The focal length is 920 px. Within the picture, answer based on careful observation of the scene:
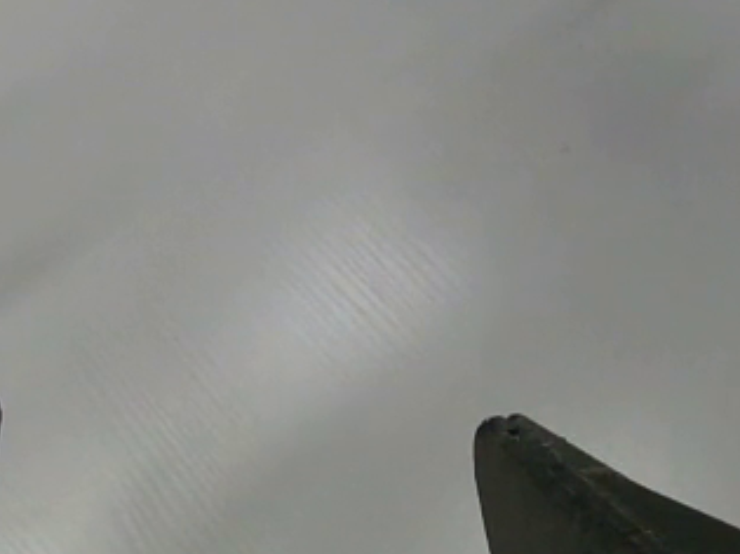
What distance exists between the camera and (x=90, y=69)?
424mm

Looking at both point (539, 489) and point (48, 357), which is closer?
point (539, 489)

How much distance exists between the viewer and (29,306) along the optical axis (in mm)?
389

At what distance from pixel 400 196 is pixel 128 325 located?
140 millimetres

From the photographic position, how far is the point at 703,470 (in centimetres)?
43.4

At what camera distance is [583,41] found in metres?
0.481

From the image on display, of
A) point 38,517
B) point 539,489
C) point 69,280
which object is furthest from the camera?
point 69,280

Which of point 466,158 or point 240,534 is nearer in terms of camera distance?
point 240,534

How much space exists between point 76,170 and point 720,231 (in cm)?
30.8

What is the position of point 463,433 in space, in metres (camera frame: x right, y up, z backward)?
(0.041, -0.070, -0.415)

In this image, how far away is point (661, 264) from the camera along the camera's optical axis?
1.498 ft

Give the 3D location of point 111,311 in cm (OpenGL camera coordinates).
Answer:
(-11.4, -1.5, -39.6)

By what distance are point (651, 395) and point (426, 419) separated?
0.107 metres

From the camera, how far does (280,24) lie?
44.9cm

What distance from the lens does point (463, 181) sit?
0.447 m

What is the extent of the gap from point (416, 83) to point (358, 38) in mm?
36

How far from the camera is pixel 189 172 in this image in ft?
1.379

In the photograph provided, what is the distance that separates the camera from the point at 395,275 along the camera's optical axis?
428mm

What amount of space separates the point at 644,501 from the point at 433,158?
1.137 feet

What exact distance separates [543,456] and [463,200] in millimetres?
323

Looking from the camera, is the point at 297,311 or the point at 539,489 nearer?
the point at 539,489

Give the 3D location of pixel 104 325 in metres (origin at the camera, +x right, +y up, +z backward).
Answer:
(-0.117, -0.021, -0.394)

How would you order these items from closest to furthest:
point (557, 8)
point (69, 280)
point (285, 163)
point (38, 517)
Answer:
point (38, 517) < point (69, 280) < point (285, 163) < point (557, 8)
